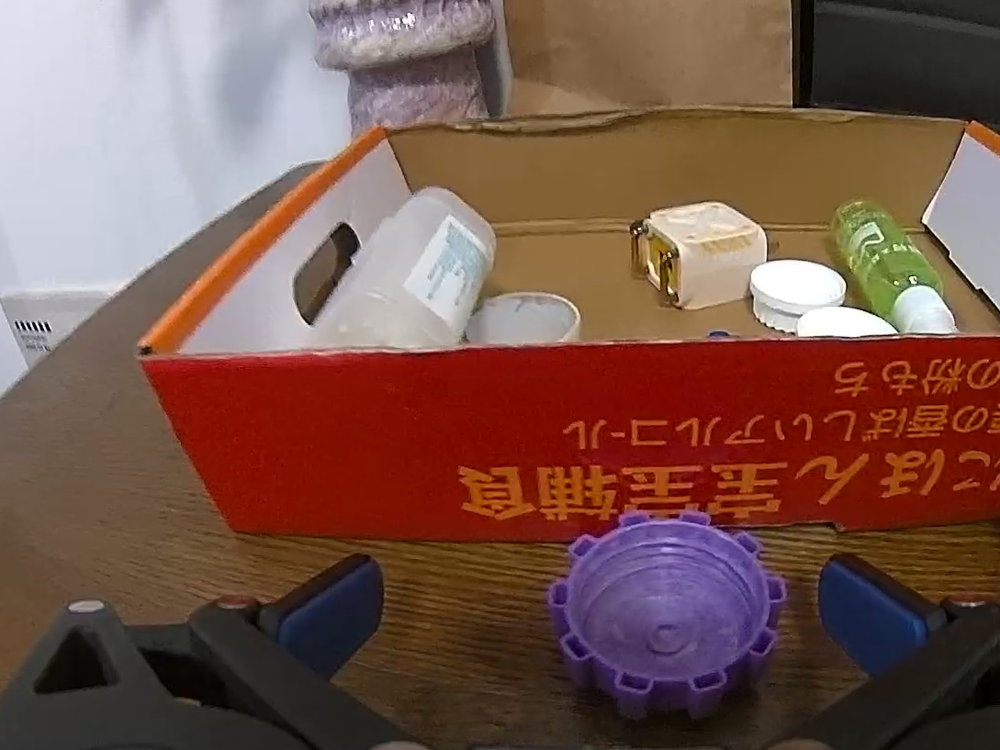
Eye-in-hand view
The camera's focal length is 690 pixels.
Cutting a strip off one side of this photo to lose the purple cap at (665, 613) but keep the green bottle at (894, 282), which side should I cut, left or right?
left
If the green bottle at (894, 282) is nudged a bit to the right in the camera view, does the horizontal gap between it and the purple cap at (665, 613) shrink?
no
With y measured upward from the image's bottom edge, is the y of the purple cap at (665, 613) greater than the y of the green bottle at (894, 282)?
no
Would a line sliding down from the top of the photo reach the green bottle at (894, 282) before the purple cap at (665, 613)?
yes
